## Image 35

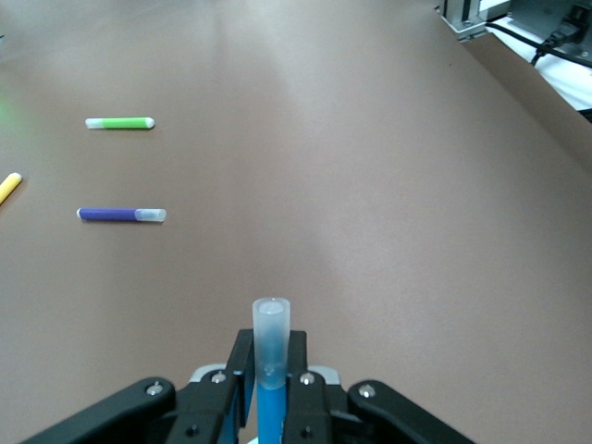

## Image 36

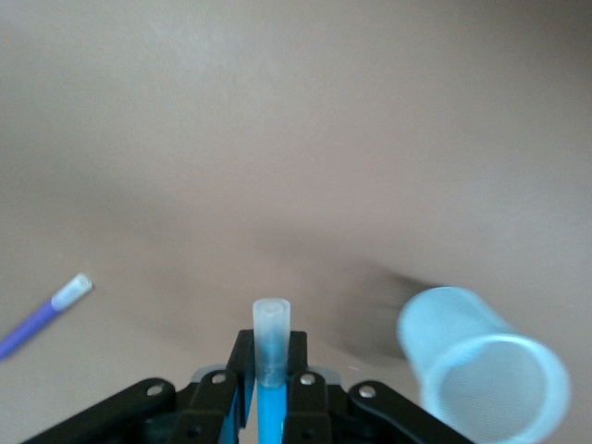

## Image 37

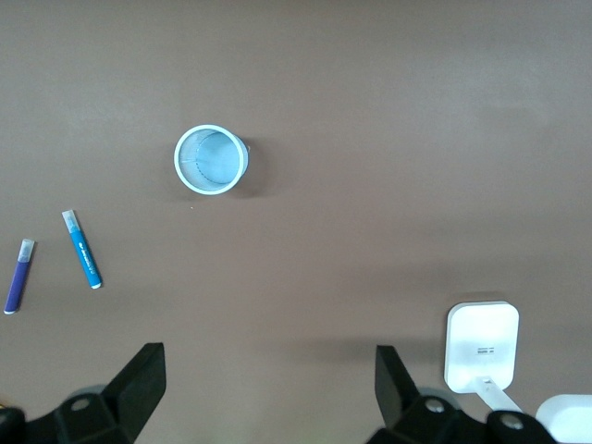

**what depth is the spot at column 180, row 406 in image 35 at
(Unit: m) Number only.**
0.109

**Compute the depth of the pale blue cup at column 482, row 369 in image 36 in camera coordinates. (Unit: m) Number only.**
0.311

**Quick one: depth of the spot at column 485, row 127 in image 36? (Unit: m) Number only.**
0.300

